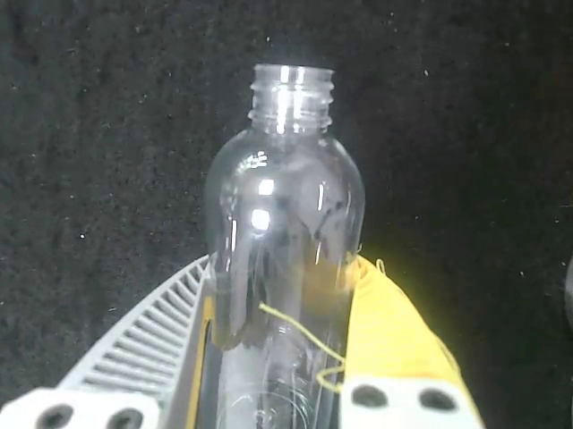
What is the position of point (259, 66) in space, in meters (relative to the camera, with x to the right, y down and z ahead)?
(-0.006, -0.047, 0.135)

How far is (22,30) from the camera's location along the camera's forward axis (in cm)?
14.1

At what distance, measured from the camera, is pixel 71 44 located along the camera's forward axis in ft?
0.459

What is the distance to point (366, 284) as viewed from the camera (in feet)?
0.369

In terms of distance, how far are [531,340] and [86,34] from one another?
183 millimetres

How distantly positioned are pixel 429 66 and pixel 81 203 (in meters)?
0.127

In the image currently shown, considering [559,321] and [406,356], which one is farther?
[559,321]

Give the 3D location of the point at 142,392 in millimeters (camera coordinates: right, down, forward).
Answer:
(-25, 35, 78)

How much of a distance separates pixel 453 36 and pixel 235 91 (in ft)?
0.238

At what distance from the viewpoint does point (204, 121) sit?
13.9cm

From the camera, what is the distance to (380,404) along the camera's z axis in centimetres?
7.5

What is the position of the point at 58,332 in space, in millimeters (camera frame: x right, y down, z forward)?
(-80, 45, 150)

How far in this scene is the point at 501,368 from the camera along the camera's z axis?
140 mm

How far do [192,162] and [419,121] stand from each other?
0.077m

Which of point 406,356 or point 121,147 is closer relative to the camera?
point 406,356

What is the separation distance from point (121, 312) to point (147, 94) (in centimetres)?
7.8

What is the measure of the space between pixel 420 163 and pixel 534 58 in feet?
0.156

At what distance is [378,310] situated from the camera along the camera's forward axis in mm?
103

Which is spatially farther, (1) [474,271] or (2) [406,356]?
(1) [474,271]

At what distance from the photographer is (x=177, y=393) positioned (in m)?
0.080

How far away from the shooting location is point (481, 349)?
140mm
